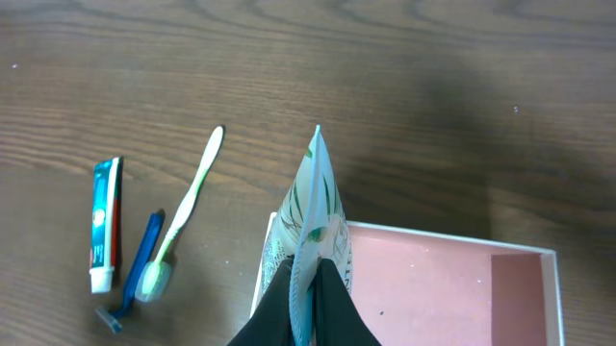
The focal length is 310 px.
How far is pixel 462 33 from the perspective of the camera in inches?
13.81

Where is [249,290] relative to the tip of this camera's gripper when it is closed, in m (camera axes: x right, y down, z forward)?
(-0.054, 0.081, 0.209)

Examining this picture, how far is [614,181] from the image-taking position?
287 millimetres

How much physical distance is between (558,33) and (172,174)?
451mm

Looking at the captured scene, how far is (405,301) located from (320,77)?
25.1cm

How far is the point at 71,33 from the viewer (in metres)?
0.433

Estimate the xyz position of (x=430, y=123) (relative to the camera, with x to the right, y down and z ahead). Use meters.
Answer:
(0.132, -0.051, 0.327)

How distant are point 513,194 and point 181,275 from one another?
337 millimetres

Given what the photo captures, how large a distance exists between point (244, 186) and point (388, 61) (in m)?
0.214

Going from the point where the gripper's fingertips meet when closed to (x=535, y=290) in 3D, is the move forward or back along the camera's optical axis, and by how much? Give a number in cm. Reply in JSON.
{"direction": "forward", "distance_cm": 11.9}

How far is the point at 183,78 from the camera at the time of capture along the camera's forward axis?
1.264ft

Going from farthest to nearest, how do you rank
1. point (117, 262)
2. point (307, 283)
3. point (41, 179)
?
point (41, 179), point (117, 262), point (307, 283)

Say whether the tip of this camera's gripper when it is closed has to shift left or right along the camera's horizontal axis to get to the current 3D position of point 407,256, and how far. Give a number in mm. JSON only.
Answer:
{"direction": "right", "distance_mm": 97}

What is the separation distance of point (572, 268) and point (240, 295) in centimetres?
30.2

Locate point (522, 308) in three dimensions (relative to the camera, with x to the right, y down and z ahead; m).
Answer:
(0.159, 0.101, 0.227)

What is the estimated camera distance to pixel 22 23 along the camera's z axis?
45.1 centimetres

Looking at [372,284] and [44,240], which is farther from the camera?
[44,240]

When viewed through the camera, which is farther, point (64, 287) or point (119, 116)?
point (119, 116)

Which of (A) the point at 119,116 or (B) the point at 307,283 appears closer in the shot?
(B) the point at 307,283

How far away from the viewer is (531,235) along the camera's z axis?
0.931 feet

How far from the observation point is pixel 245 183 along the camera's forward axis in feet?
1.101

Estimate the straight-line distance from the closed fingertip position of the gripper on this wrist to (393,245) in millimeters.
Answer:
223

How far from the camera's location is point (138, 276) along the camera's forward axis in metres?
0.312

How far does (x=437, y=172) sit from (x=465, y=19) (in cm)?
18.8

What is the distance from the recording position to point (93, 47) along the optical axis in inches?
16.54

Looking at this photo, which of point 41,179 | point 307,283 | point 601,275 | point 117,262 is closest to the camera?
point 307,283

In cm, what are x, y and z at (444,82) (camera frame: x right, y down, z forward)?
(15.1, -9.7, 33.7)
